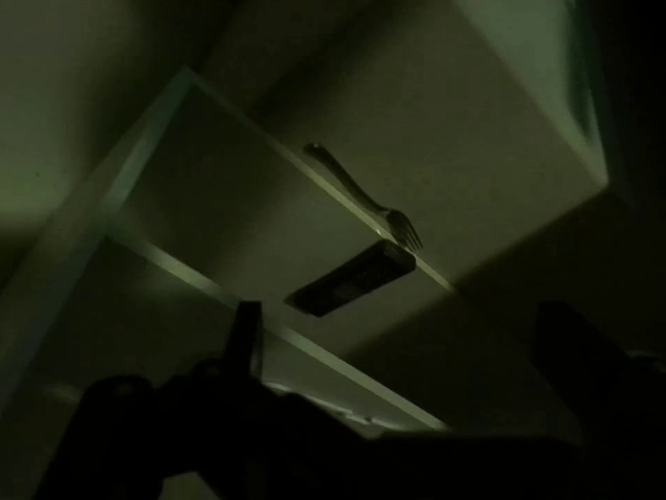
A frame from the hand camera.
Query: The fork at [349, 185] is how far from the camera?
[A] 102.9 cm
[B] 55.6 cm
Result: [B] 55.6 cm
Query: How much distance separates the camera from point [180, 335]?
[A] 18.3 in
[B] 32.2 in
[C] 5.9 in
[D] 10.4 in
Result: [A] 18.3 in
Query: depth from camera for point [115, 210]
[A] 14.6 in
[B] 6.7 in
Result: [A] 14.6 in
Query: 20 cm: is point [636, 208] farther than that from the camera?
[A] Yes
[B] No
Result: [A] Yes
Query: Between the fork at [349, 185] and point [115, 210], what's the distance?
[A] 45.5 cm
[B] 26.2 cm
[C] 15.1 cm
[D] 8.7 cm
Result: [B] 26.2 cm
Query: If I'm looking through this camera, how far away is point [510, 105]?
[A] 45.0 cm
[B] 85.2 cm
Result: [A] 45.0 cm
